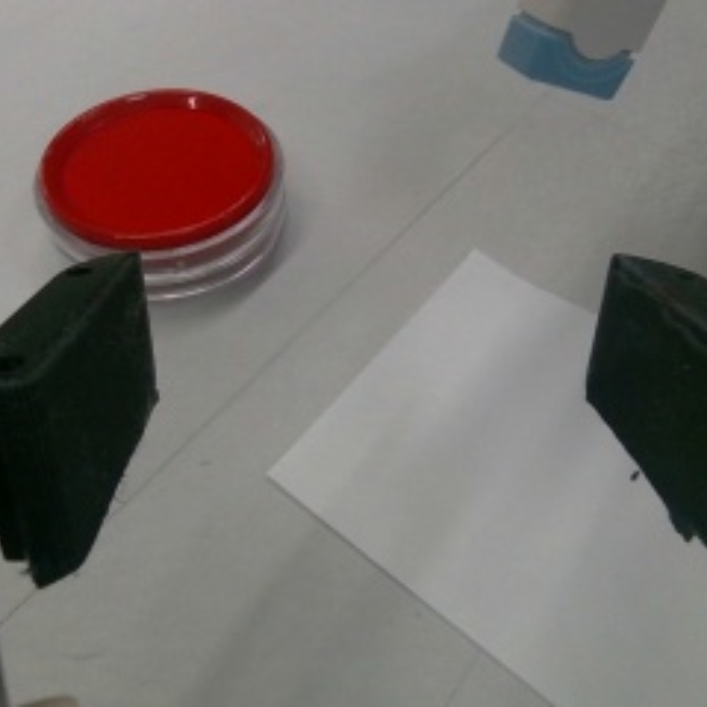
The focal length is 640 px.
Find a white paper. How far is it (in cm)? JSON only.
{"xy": [458, 463], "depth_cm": 17.5}
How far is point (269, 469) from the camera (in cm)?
17.5
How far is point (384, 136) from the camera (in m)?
0.253
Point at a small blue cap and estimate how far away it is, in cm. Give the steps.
Pixel: (540, 51)
Edge pixels: (504, 37), (619, 81)
Size in the image = √((619 - 504)² + (81 - 37)²) = 123 px
Physical size ≈ 2.7 cm
Distance from the camera = focal length × physical size / size in the image = 640 × 2.7 / 123 = 14.0 cm
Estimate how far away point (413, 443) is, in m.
0.179
